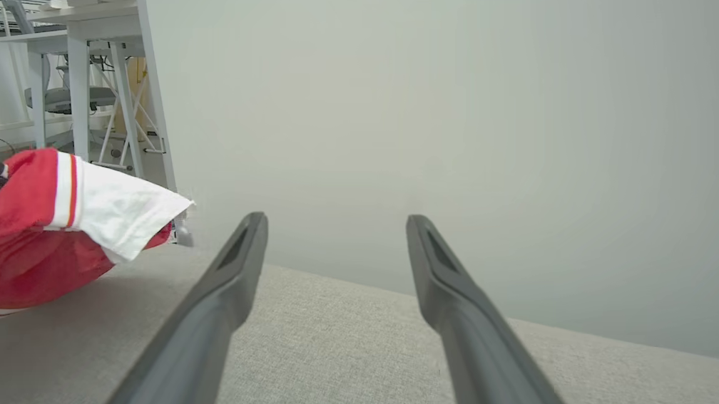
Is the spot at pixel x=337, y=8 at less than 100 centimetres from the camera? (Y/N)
Y
